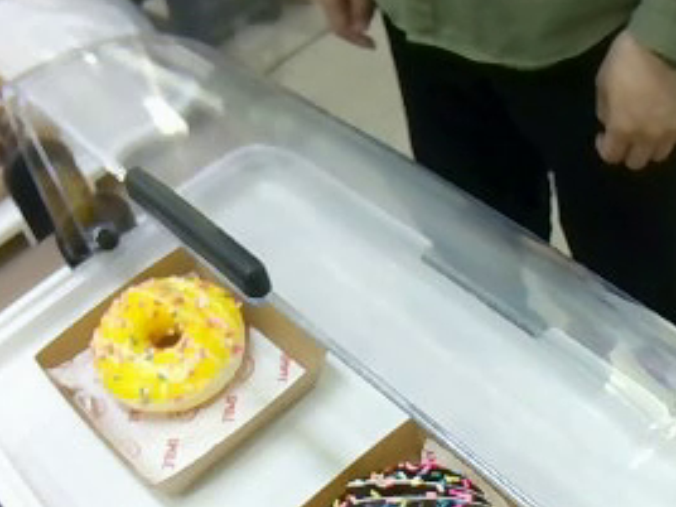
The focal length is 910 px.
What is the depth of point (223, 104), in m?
0.435
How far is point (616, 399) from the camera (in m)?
0.325
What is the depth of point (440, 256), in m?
0.364
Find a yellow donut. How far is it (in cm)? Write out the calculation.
Location: (170, 341)
Edge pixels: (97, 362), (242, 326)
Size in the image = √((242 − 97)² + (362 − 326)²) = 149 px
Actual size ≈ 8.9 cm
Distance = focal length × actual size ÷ size in the image = 910 × 8.9 ÷ 149 = 54.4 cm
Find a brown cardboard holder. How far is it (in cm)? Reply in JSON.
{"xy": [69, 344], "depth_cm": 55.3}
